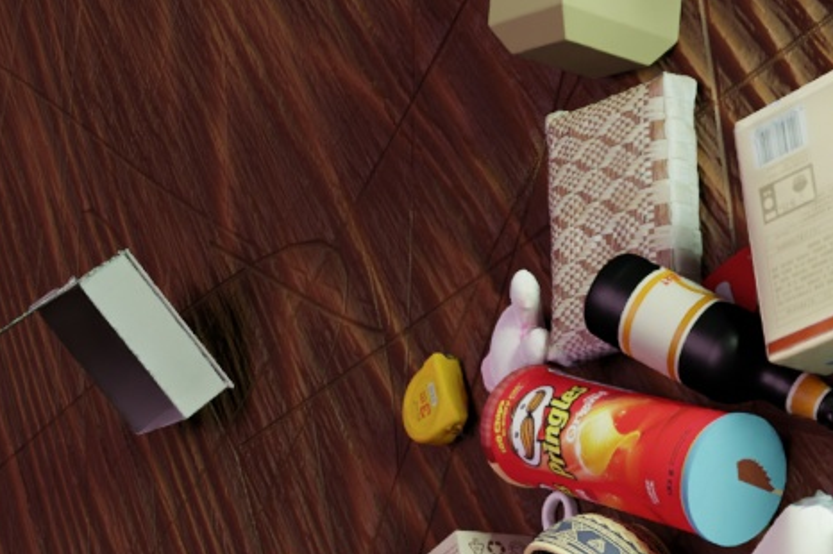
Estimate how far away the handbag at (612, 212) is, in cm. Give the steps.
Edge pixels: (610, 96), (614, 353)
True size parallel to the image plane: about 17.5 cm
Apparent size = sqrt((614 - 610)^2 + (353 - 96)^2) = 257 px
Focal length: about 1640 px
Depth = focal length * true size / apparent size = 1640 * 17.5 / 257 = 111.7 cm
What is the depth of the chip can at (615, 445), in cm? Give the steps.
Edge pixels: (480, 410), (784, 493)
True size parallel to the image plane: about 20.4 cm
Apparent size = sqrt((784 - 480)^2 + (493 - 410)^2) = 315 px
Depth = focal length * true size / apparent size = 1640 * 20.4 / 315 = 106.2 cm
